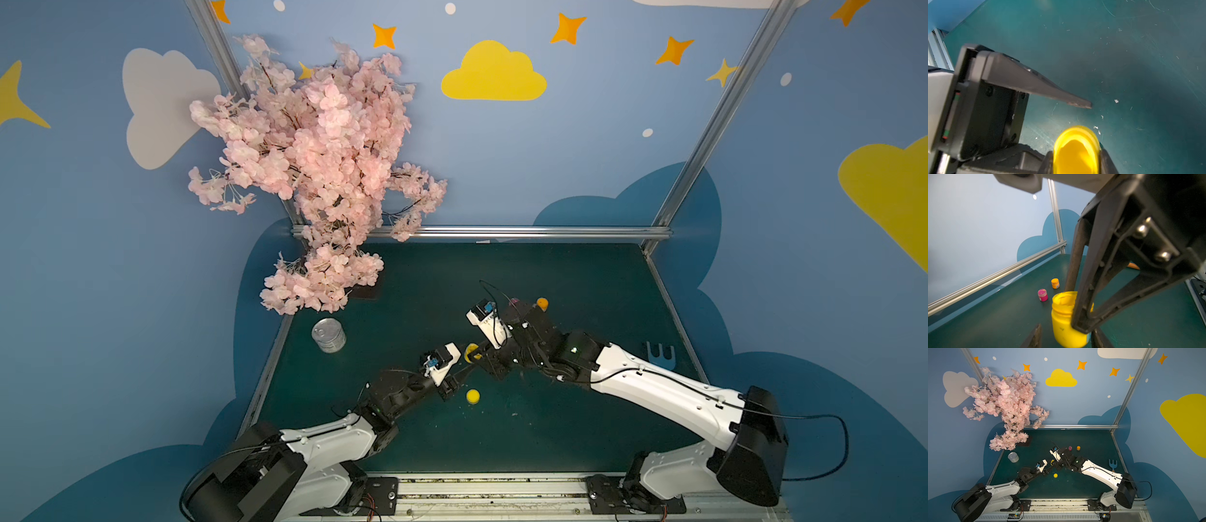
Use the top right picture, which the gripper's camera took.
the surface at column 1067, row 54 depth (from camera):
34 centimeters
depth order the surface at column 1113, row 18 vs the open yellow paint jar at column 1075, row 168 - farther:
the surface at column 1113, row 18
the surface at column 1128, row 15 camera depth:
32 centimeters
the surface at column 1067, row 54 to the open yellow paint jar at column 1075, row 168 straight line:
28 centimeters
